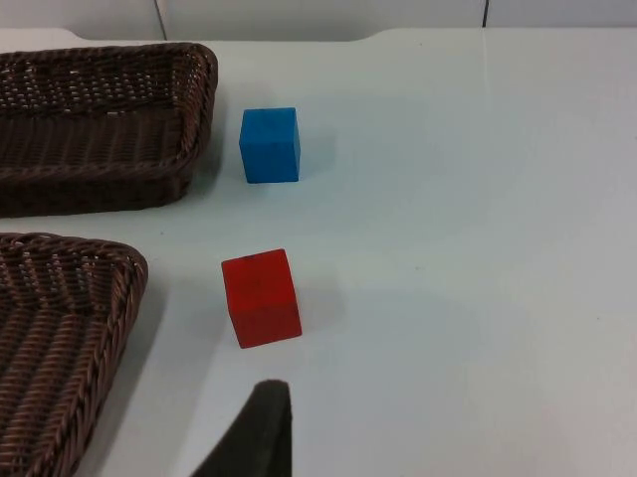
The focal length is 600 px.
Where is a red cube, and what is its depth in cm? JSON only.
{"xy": [260, 287], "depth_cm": 43.1}
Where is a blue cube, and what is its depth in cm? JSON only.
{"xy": [269, 143], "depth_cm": 53.5}
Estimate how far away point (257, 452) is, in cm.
8.4
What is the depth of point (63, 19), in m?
0.78
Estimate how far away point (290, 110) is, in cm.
56.0
